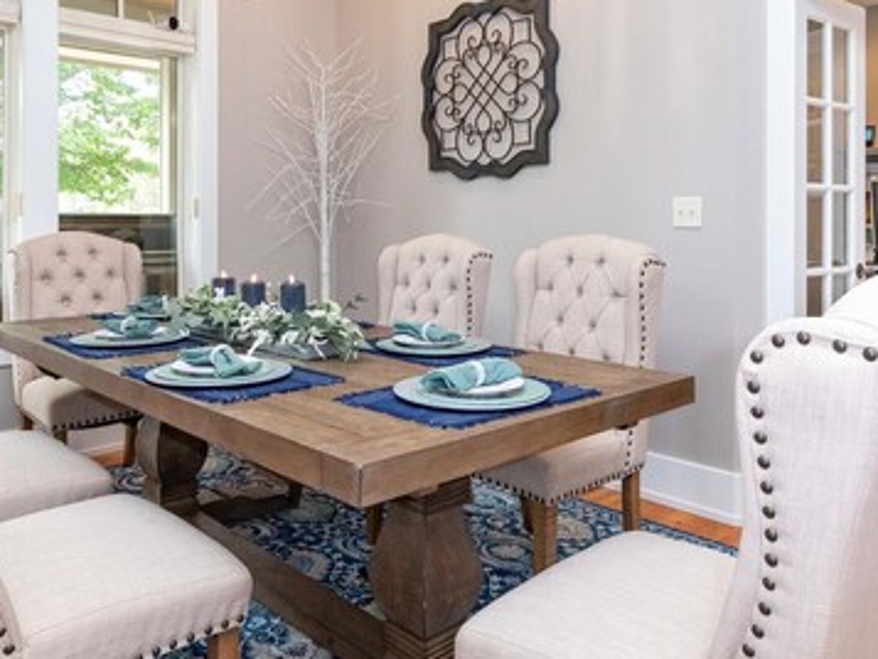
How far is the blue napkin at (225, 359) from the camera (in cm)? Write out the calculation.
Edge pixels: (179, 361), (261, 361)
Physical size ~ 17.8 cm
Size in pixels = 261 - 179 = 82 px
Focal length ~ 830 px
Distance = focal length * physical size / size in pixels = 830 * 17.8 / 82 = 180.2 cm
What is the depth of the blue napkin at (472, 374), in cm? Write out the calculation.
Edge pixels: (423, 380), (523, 373)
Physical size ~ 19.6 cm
Size in pixels = sqrt((523 - 423)**2 + (380 - 373)**2) = 100 px
Distance = focal length * physical size / size in pixels = 830 * 19.6 / 100 = 162.7 cm
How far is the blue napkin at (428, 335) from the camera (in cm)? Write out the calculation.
Edge pixels: (393, 330), (463, 336)
Physical size ~ 19.2 cm
Size in pixels = sqrt((463 - 393)**2 + (336 - 330)**2) = 70 px
Distance = focal length * physical size / size in pixels = 830 * 19.2 / 70 = 227.7 cm
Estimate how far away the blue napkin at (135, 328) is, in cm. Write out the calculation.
Edge pixels: (102, 324), (161, 329)
Physical size ~ 16.7 cm
Size in pixels = sqrt((161 - 102)**2 + (329 - 324)**2) = 59 px
Distance = focal length * physical size / size in pixels = 830 * 16.7 / 59 = 234.9 cm
